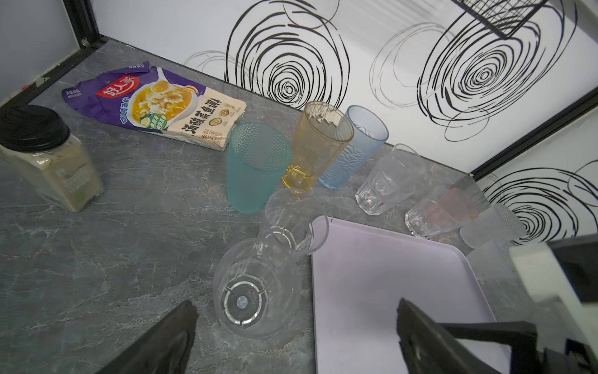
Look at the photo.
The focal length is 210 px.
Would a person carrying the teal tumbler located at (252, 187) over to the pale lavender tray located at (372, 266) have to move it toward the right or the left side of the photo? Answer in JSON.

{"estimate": "right"}

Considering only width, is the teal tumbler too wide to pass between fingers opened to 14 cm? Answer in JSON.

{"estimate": false}

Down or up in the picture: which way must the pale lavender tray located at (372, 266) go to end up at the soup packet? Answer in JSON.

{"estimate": "up"}

